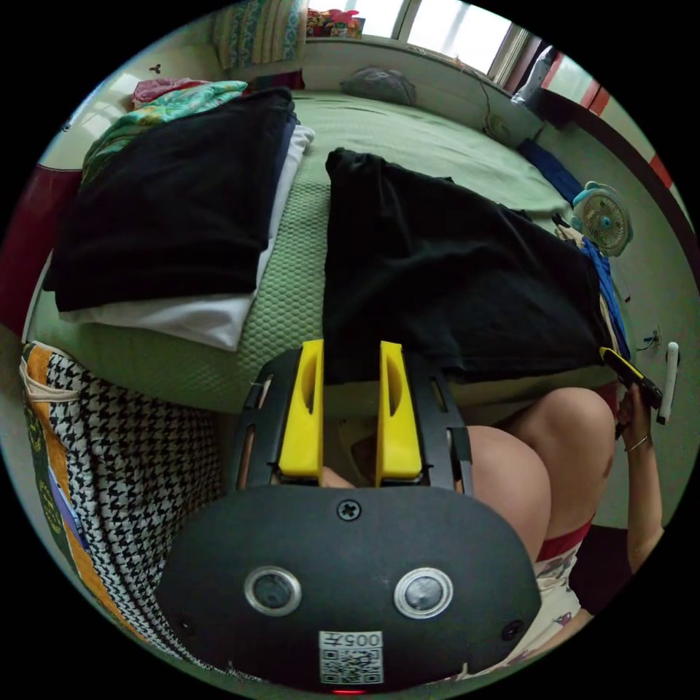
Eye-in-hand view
Depth estimate for pixel x=469, y=320, please. [inches]
Somewhere near 8.3 inches.
Taking pixel x=214, y=267 as the closer one, how much farther is pixel x=424, y=226 (inches)?
Approximately 3.0 inches.
closer one? pixel x=295, y=447 / pixel x=251, y=315
Going with pixel x=295, y=447.
Report the depth value at pixel x=227, y=293. [inches]
Depth: 6.4 inches.
I'd like to know the distance between pixel x=227, y=293 and pixel x=469, y=320. [inches]
Estimated: 10.0 inches.
the depth at pixel x=468, y=251 (inches)?
Somewhere near 8.5 inches.
